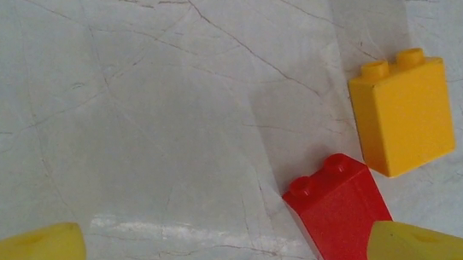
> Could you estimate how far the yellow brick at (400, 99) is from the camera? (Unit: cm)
Approximately 12.0 cm.
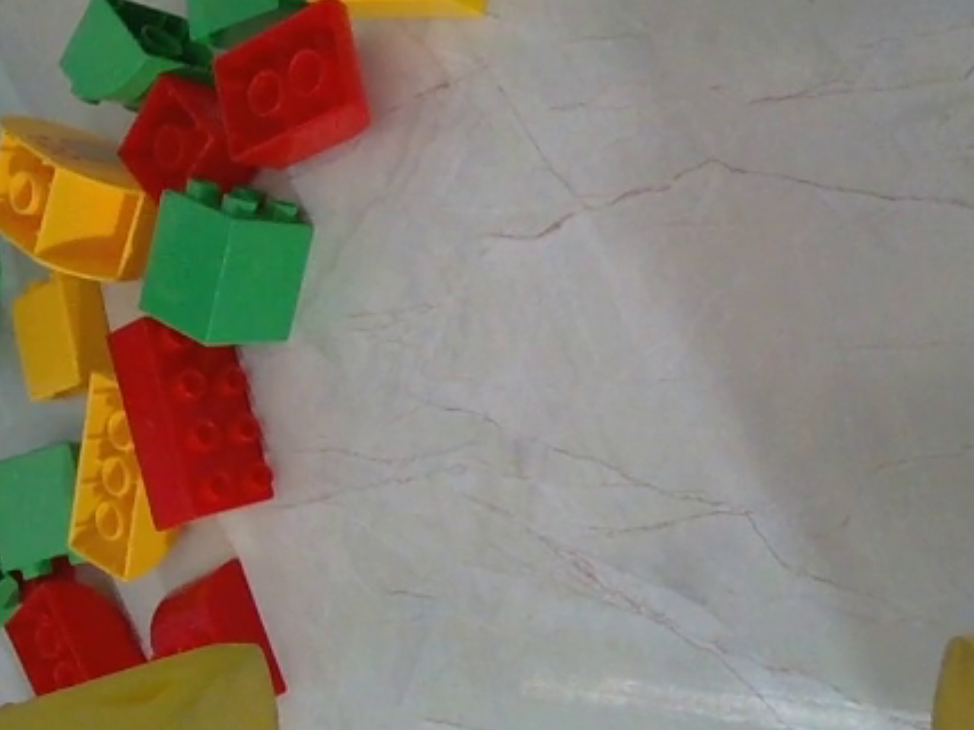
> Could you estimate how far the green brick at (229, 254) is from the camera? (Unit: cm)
Approximately 25.3 cm.
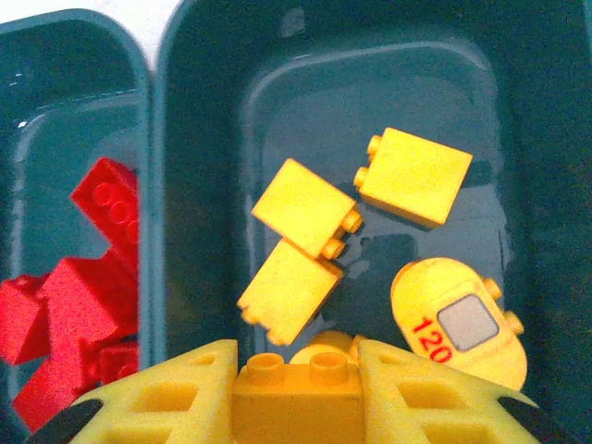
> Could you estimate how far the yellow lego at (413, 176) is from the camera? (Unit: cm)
Approximately 15.6 cm.
